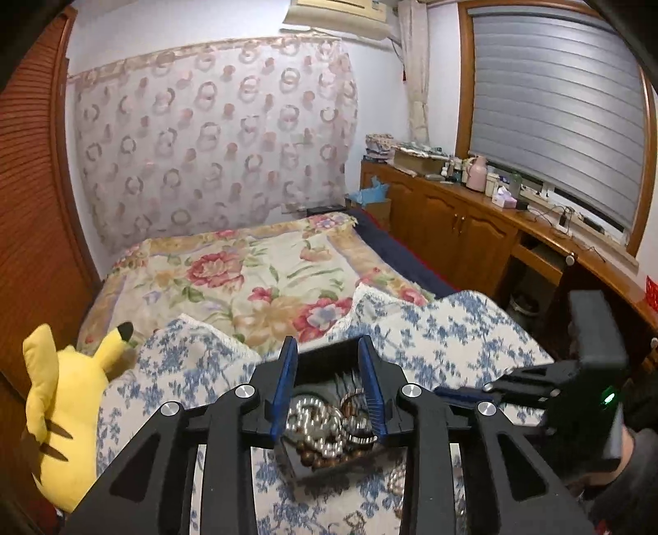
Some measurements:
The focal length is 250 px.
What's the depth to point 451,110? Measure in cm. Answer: 151.4 centimeters
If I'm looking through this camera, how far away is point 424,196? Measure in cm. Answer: 158.4 centimeters
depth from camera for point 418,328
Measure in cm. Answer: 37.1 centimeters
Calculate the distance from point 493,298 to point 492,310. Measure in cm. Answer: 108.5 centimeters
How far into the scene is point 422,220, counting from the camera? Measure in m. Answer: 1.665 meters
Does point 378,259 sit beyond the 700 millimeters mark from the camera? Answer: yes
